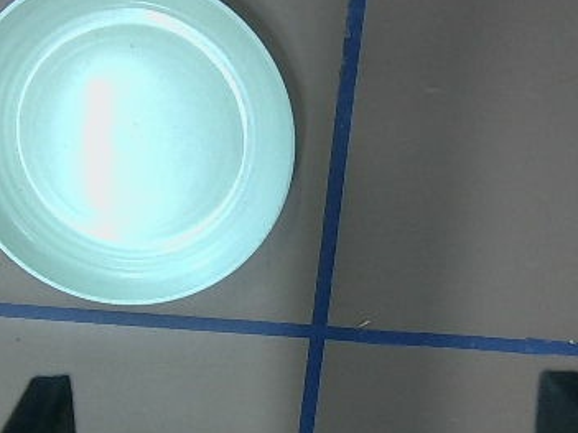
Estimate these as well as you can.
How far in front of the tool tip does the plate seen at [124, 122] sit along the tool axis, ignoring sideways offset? Approx. 30.8 centimeters.
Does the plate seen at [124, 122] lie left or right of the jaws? Left.
